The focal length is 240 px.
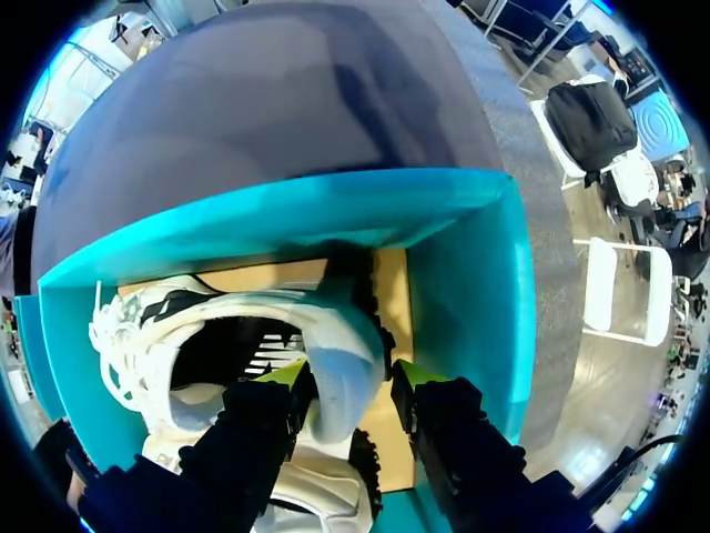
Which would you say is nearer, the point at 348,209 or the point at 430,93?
the point at 348,209

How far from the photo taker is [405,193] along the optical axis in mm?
62

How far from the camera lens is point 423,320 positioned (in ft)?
0.539

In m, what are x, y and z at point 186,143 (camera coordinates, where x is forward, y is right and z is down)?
(0.200, -0.203, -0.156)

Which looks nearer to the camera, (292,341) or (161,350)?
(161,350)

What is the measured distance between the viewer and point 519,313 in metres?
0.061

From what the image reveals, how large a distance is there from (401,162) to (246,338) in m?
0.200

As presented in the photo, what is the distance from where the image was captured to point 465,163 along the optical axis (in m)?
0.205

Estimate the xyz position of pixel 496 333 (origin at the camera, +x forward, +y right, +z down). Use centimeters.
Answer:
(7.3, 5.3, 2.3)

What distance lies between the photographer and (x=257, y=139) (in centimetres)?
20.2

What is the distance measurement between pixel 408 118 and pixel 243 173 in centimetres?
18.1

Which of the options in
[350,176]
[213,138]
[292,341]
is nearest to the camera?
[350,176]

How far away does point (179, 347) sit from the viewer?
0.273 feet

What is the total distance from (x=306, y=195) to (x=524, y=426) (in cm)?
35.6

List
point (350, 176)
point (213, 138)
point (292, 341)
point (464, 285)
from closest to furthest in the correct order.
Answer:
point (350, 176), point (464, 285), point (292, 341), point (213, 138)

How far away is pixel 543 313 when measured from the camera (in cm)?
20.2

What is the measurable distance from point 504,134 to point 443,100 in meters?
0.088

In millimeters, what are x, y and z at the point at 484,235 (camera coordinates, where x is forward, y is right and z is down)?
(77, 49, -13)

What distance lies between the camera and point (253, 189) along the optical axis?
6.0 cm

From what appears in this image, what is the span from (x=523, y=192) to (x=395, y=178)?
24.5 centimetres

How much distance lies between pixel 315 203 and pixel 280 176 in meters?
0.164

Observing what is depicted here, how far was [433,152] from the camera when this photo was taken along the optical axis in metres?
0.205

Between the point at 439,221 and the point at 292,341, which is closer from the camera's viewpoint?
the point at 439,221
